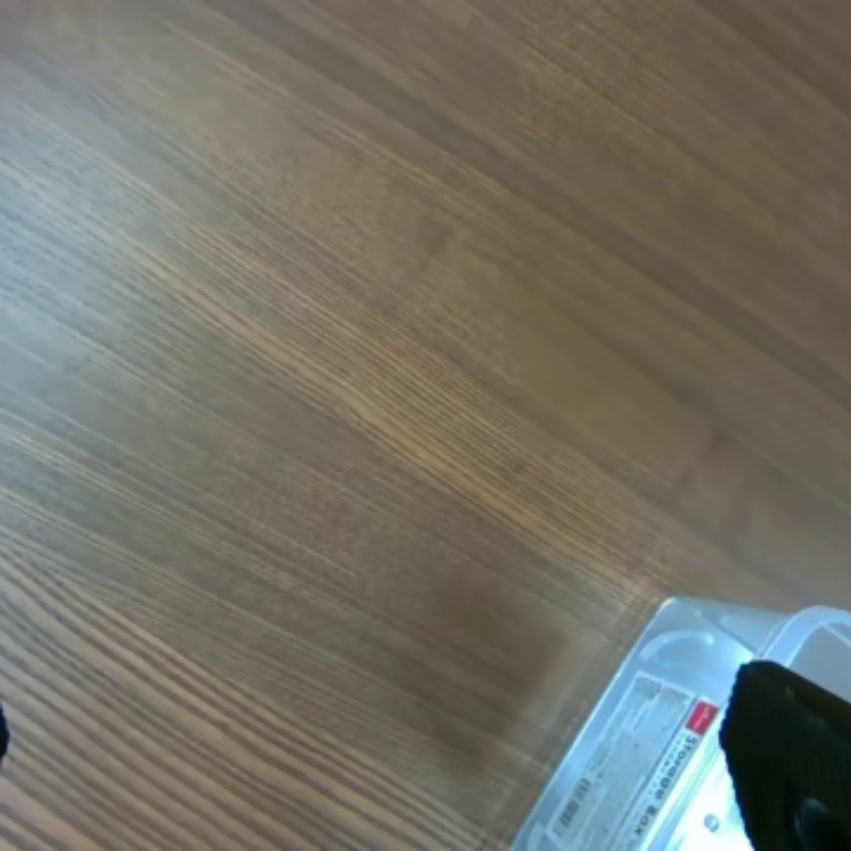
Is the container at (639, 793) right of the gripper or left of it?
Right
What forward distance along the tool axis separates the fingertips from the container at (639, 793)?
Approx. 0.115 meters
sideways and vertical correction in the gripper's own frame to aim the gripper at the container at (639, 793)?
Right by 0.096 meters; down by 0.163 meters
